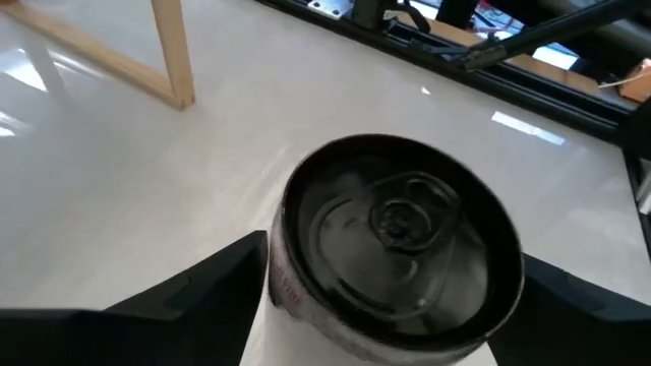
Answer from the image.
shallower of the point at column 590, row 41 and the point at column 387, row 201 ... the point at column 387, row 201
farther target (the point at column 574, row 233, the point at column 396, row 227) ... the point at column 574, row 233
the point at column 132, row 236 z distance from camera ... 222 millimeters
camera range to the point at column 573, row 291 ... 64 millimeters
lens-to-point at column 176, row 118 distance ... 299 millimeters
